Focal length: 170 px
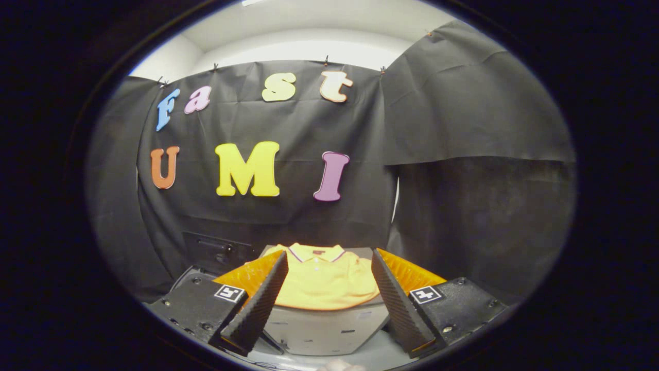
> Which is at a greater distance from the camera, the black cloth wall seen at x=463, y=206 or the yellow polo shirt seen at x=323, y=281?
The black cloth wall.
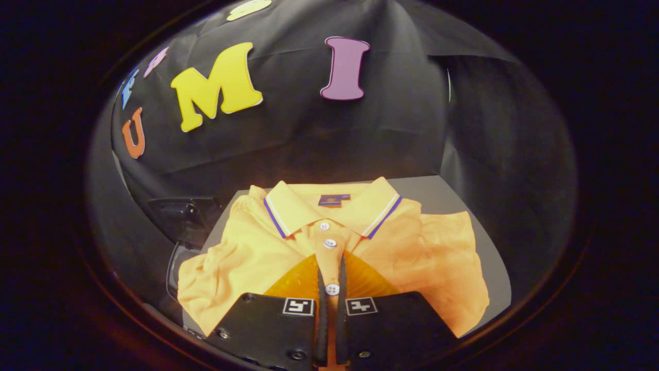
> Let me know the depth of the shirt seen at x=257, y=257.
13.0 centimetres.
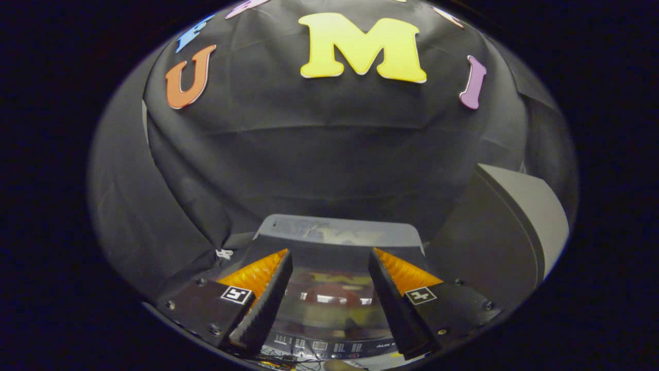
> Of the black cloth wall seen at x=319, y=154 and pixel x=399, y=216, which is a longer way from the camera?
Pixel x=399, y=216.
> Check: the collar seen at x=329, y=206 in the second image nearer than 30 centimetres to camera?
Yes.
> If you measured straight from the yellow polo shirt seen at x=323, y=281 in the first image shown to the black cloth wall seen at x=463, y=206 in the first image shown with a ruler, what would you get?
49.2 centimetres.
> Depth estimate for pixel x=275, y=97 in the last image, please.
40.0 centimetres.
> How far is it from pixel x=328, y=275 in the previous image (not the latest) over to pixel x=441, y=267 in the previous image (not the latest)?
9.5 centimetres.
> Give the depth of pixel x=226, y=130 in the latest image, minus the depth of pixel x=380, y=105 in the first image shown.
-34.8 centimetres.
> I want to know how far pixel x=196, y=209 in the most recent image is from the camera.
67.2 centimetres.
